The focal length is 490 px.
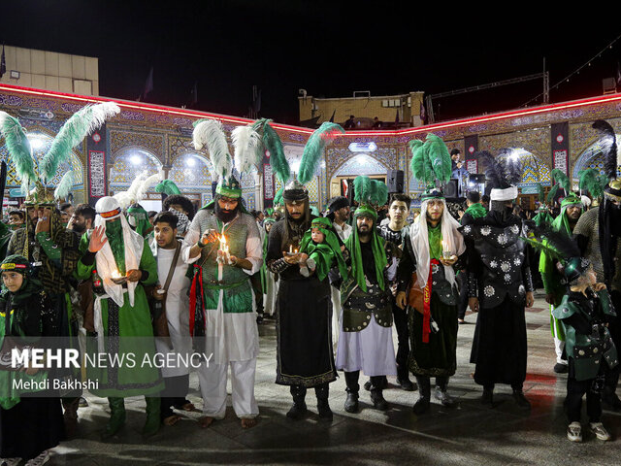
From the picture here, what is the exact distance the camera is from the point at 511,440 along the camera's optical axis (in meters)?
3.07

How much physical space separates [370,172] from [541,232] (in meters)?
17.0

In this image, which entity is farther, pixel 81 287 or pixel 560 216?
pixel 560 216

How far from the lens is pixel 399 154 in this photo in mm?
19703

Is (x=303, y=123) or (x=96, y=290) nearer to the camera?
(x=96, y=290)

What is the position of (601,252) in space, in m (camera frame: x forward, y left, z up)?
(3.75, -2.26, -0.15)

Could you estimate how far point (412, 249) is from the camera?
3.74 meters

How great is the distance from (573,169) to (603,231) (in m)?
14.0

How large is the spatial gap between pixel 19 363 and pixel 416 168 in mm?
3758

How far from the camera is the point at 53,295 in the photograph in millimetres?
3301

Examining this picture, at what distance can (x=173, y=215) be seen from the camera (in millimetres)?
3612

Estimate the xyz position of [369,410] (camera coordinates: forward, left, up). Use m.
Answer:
(3.66, -0.44, -1.33)

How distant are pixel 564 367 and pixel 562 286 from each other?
959 millimetres

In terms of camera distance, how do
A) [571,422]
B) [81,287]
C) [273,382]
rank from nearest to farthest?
1. [571,422]
2. [81,287]
3. [273,382]

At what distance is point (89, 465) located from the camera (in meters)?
2.92

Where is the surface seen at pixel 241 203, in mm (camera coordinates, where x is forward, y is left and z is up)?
(3711, 522, 224)

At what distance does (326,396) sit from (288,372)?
1.06 feet

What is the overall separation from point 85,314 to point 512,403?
322 cm

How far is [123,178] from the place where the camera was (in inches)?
642

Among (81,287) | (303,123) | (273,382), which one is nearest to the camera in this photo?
(81,287)

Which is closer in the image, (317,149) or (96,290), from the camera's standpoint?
(96,290)

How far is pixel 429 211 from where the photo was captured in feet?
12.4

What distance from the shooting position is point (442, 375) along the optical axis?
3.61m
